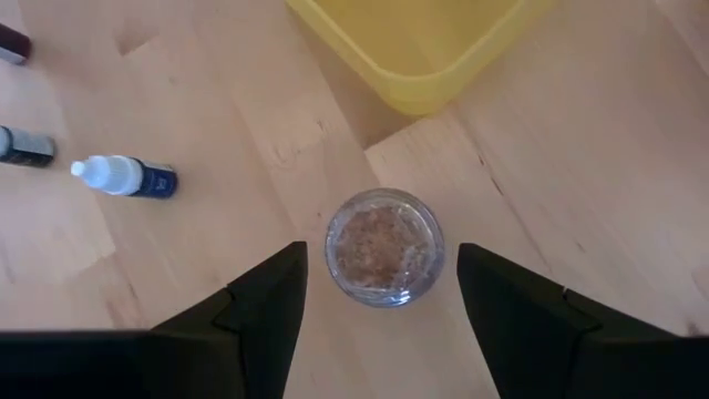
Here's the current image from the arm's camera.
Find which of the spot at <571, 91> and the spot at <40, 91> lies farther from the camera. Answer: the spot at <40, 91>
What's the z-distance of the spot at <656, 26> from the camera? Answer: approximately 15.4 centimetres
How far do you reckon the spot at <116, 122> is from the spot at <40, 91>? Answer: approximately 5.6 centimetres
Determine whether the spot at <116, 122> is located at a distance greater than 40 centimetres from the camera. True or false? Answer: false
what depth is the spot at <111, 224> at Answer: approximately 19.4 centimetres
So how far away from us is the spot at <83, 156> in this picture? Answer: approximately 20.0 centimetres
